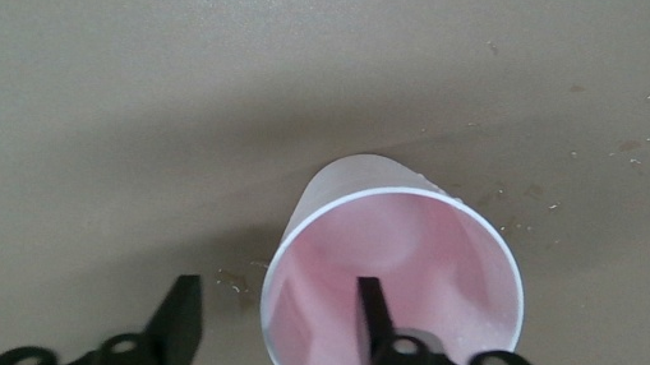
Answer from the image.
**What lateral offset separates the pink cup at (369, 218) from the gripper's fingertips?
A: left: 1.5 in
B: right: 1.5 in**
B

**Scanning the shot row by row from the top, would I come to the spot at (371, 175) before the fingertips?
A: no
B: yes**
B

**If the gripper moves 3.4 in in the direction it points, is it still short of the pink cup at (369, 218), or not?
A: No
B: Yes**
A

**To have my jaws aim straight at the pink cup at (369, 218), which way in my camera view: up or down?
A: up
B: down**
A

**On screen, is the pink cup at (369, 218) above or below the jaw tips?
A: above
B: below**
A

